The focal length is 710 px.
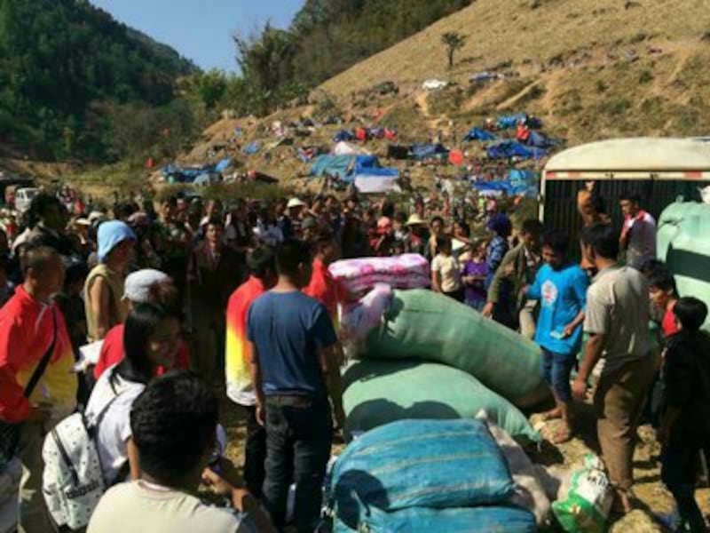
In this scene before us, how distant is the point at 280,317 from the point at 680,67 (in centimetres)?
3874

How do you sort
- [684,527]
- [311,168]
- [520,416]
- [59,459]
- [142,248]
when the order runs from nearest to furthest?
[59,459], [684,527], [520,416], [142,248], [311,168]

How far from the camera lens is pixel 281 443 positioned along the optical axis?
3.21m

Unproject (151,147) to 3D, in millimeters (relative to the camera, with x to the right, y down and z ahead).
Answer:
(-18081, -10518, 63312)

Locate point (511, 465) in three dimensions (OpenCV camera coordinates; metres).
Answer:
(0.79, 1.00, 3.60)

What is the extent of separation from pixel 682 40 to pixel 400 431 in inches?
1695

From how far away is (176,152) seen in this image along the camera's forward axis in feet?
184

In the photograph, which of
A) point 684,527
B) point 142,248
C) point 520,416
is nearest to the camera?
point 684,527

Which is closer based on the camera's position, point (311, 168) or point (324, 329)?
point (324, 329)

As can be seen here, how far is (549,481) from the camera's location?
12.1 ft

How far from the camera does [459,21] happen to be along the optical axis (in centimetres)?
6294

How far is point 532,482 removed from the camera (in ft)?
11.5

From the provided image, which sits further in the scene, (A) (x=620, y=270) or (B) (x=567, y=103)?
(B) (x=567, y=103)

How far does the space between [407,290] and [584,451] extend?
1536 millimetres

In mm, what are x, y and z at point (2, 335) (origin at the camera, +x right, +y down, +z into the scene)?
(-1405, 274, 2840)

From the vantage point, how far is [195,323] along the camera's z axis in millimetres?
6051

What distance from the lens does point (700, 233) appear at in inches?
217

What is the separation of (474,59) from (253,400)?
51.8 m

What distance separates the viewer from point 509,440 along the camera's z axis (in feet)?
12.4

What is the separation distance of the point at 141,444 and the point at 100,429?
0.71 meters

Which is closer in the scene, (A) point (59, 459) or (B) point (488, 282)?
(A) point (59, 459)

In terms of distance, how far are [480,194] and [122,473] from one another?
23.1 meters

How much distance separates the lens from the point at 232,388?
3777mm
